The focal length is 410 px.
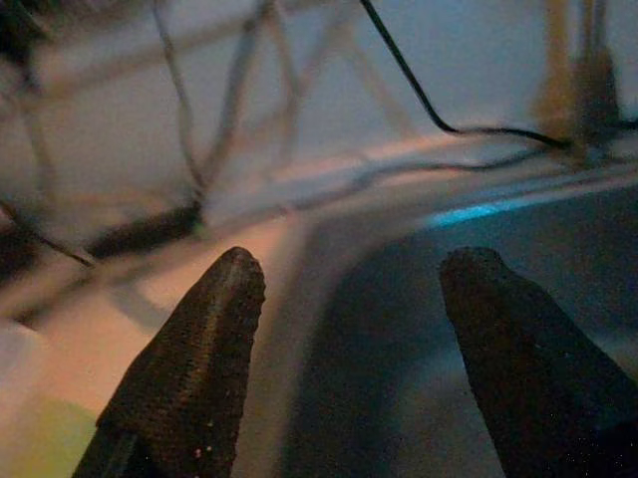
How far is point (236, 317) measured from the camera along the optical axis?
0.263ft

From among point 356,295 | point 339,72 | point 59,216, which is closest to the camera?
point 356,295

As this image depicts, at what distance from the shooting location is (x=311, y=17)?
355 millimetres

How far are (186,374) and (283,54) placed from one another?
36.9 cm

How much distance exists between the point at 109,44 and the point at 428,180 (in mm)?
345

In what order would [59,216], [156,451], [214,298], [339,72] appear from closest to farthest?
1. [156,451]
2. [214,298]
3. [339,72]
4. [59,216]

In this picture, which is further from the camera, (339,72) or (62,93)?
(62,93)

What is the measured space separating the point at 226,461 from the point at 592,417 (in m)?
0.06

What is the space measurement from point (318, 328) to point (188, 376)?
0.676ft

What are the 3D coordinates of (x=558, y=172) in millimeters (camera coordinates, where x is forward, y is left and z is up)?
(339, -202, 56)

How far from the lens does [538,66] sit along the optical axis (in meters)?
0.35

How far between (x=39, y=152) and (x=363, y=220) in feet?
1.34

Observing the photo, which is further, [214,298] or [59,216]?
[59,216]

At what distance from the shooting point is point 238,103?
0.41 meters

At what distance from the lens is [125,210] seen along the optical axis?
501 millimetres

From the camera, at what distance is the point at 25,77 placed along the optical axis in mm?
425

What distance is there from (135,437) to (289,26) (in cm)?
37.7

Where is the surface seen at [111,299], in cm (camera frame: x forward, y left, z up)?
(38.3, 20.0, -5.8)

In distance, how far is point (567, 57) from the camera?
33.8 centimetres

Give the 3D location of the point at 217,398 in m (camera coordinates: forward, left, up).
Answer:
(0.068, 0.017, -0.027)

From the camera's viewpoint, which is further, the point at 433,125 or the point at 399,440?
the point at 433,125

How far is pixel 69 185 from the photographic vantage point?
503mm

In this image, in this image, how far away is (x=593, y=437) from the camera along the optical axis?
5.4cm
